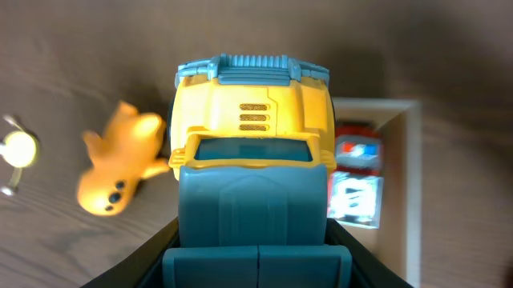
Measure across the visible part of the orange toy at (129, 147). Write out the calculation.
True size ≈ 13.2 cm
Edges: (78, 193), (161, 120)
Size in pixels = √((161 - 78)² + (193 - 120)²) = 111 px
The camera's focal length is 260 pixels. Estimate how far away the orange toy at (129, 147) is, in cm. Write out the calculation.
Depth = focal length · true size / size in pixels = 260 · 13.2 / 111 = 30.9 cm
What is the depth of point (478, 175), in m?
0.275
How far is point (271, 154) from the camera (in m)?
0.076
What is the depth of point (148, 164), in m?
0.314
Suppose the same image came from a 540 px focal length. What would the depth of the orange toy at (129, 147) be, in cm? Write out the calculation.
Depth = focal length · true size / size in pixels = 540 · 13.2 / 111 = 64.2 cm
